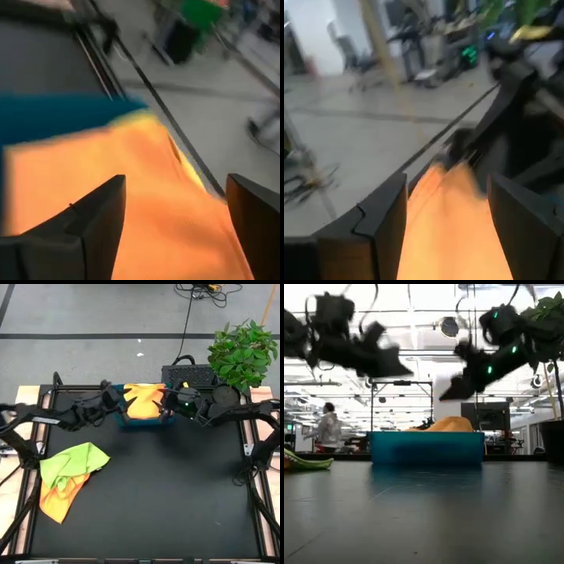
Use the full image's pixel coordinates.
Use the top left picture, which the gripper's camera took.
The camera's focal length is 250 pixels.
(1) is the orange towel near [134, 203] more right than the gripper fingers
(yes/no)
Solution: No
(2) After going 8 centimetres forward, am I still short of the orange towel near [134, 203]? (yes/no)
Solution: No
